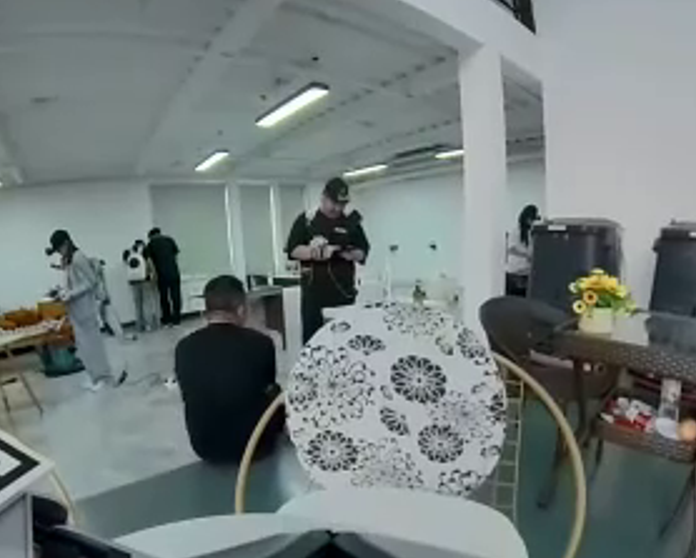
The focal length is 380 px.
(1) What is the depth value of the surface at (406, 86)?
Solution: 357.1 cm
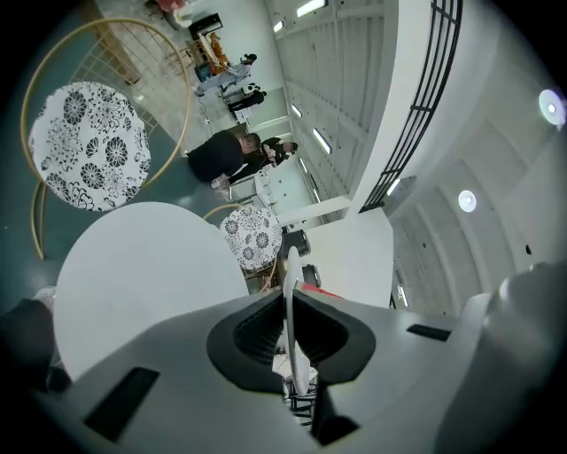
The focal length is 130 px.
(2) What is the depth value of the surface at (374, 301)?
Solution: 259.5 cm
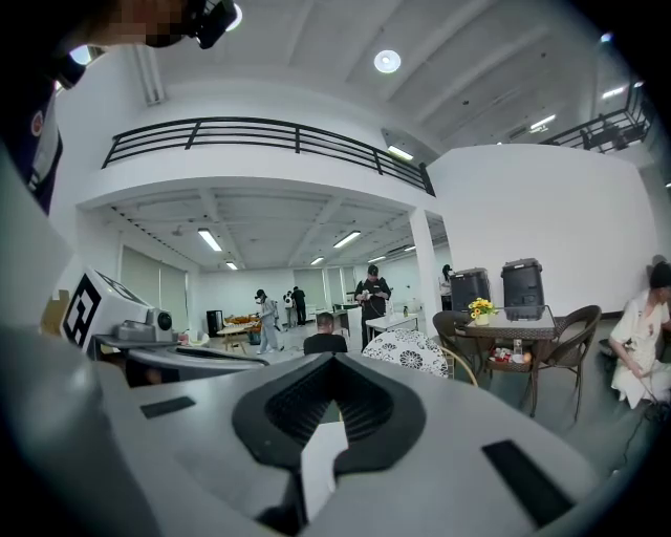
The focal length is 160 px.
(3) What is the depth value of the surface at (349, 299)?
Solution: 520.8 cm
